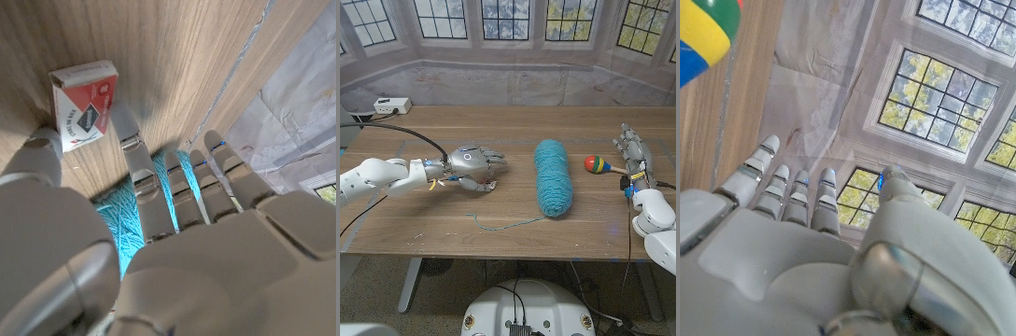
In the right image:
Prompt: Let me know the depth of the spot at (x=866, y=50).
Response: 51.4 cm

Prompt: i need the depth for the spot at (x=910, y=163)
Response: 60.5 cm

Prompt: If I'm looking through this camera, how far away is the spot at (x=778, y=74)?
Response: 48.8 cm

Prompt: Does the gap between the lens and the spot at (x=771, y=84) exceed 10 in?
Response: yes

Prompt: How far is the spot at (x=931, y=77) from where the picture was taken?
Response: 56.0 cm

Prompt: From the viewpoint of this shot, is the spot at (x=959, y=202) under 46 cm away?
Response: no

